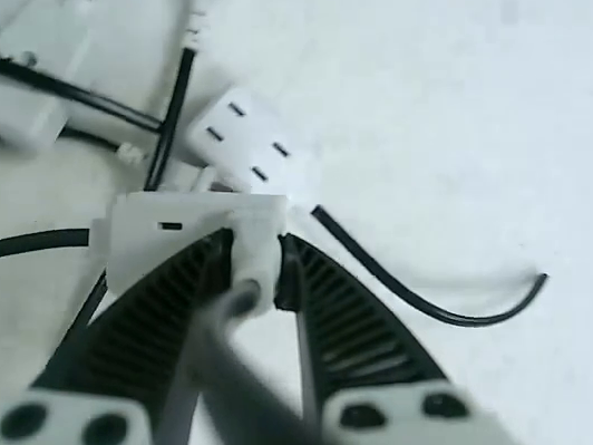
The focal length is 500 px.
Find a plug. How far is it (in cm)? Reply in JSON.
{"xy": [237, 135], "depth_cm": 18.4}
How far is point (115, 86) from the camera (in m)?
0.196
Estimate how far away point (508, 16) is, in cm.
22.9
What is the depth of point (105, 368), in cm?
8.4
